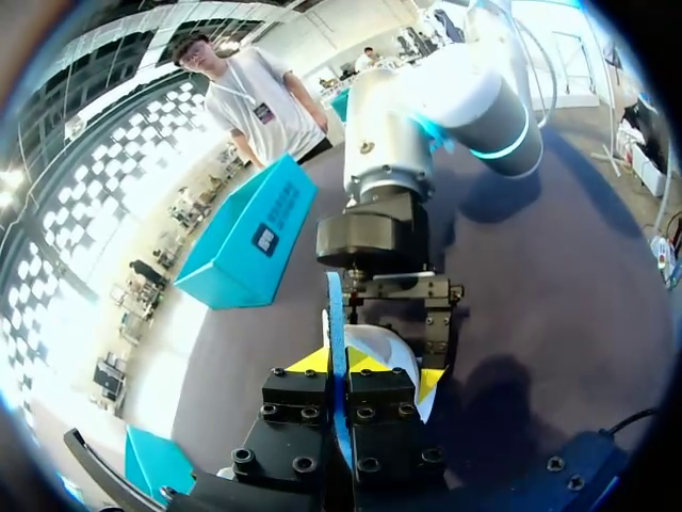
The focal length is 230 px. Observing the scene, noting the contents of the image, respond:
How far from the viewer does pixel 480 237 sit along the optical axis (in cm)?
25.1

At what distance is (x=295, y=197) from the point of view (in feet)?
1.746

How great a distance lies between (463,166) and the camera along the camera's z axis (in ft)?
1.115

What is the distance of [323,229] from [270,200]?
35.2 cm

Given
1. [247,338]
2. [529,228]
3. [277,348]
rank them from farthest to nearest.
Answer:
[247,338] > [277,348] > [529,228]

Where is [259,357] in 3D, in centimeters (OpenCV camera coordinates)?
(-13.8, 16.7, 34.9)

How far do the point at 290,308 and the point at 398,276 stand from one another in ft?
0.803

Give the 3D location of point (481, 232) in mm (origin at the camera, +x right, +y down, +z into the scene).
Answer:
(186, -38, 253)

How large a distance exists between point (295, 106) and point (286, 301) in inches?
38.56

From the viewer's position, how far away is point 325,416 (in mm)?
68

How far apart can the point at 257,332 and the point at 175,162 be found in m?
8.193

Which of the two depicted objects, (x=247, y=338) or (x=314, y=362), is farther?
(x=247, y=338)

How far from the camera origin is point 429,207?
1.089 feet

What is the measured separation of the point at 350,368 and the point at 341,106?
4.532ft

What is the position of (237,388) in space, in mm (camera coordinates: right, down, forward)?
(-185, 231, 331)

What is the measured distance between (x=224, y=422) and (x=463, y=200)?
1.830 feet

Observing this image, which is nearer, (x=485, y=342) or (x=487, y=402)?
(x=487, y=402)

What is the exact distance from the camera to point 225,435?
272 mm

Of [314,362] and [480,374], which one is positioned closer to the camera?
[314,362]

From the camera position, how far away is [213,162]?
6.655 m

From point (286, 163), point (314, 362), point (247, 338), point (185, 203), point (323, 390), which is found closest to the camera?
point (323, 390)

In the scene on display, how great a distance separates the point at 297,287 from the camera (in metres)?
0.403

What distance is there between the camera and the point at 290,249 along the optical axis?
48.8cm
